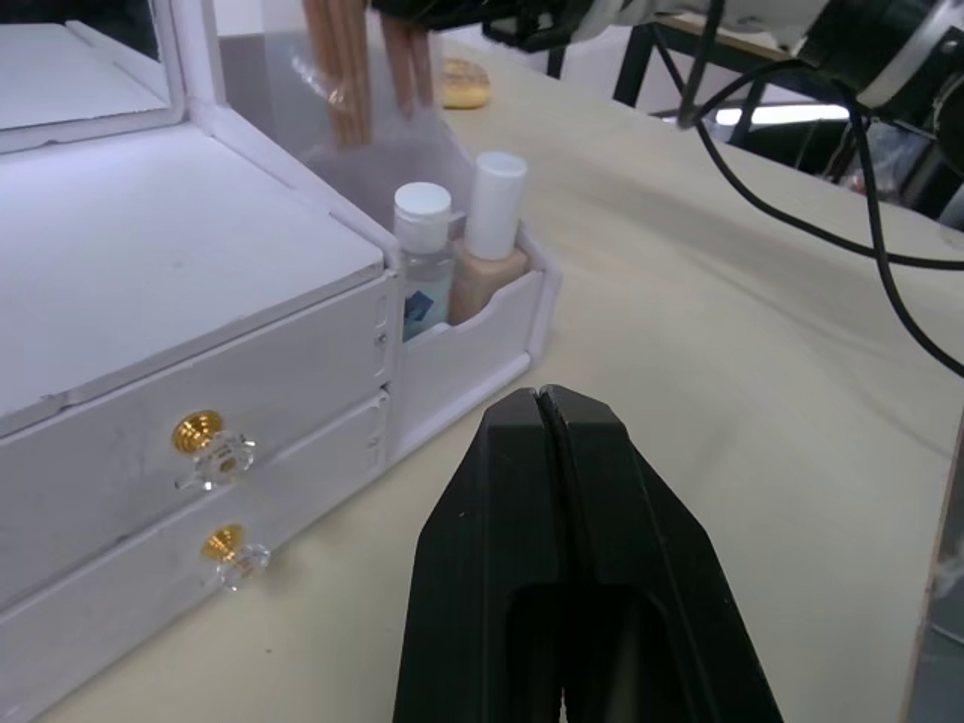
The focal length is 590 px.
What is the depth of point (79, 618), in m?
0.162
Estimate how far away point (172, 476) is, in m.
0.159
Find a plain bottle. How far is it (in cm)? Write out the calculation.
Position in the image: (490, 262)
Endpoints: (487, 303), (500, 153)
Size in the image = sqrt((500 - 487)^2 + (303 - 153)^2) = 151 px
Real size: about 6.8 cm
Depth = focal length * real size / size in the image = 590 * 6.8 / 151 = 26.6 cm
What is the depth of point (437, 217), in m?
0.231
